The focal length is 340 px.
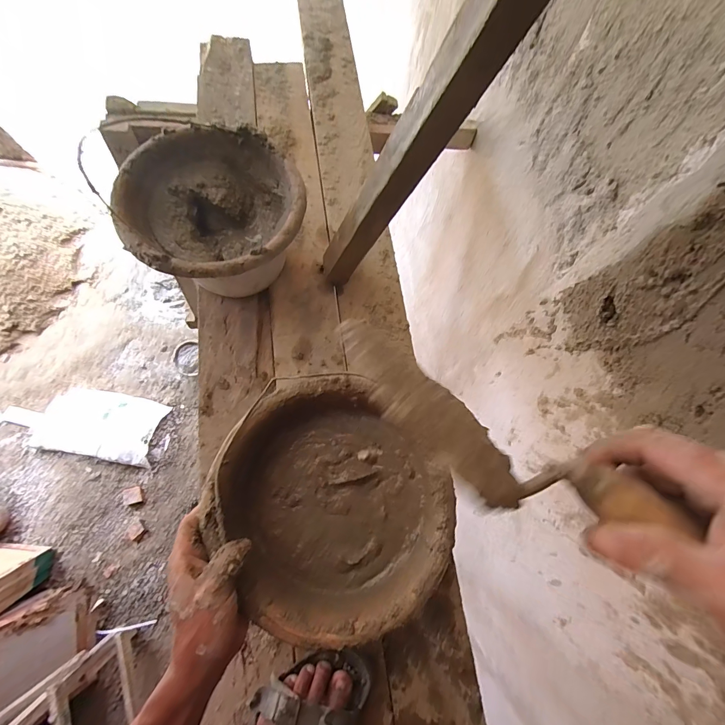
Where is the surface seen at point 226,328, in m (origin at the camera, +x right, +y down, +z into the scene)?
(-0.227, -0.057, 0.571)

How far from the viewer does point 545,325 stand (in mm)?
694

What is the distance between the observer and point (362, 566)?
14.65 inches

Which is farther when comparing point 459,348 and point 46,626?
point 46,626

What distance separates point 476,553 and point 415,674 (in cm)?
95.7

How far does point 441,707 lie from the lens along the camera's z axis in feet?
1.43

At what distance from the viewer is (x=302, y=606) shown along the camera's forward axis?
0.33 meters

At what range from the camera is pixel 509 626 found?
3.517 feet

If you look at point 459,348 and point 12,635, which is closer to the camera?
point 459,348

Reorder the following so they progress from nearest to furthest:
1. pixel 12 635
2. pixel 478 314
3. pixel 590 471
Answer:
pixel 590 471, pixel 478 314, pixel 12 635

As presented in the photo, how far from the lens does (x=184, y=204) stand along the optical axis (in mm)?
497

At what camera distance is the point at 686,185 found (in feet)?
1.32

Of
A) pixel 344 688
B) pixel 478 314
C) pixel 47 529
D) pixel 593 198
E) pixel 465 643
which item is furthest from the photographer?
pixel 47 529

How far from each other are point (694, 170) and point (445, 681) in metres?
0.70

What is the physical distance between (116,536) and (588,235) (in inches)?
109.41

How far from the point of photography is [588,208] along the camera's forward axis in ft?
1.82

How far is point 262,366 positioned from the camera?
0.57 m

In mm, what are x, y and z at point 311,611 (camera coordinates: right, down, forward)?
(-49, 236, 323)

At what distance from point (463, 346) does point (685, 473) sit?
1006 millimetres

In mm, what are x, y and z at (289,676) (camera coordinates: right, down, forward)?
(-90, 388, 421)

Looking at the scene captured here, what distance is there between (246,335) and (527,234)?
23.64 inches

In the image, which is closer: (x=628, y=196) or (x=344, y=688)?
(x=344, y=688)

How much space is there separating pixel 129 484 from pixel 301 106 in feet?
7.93
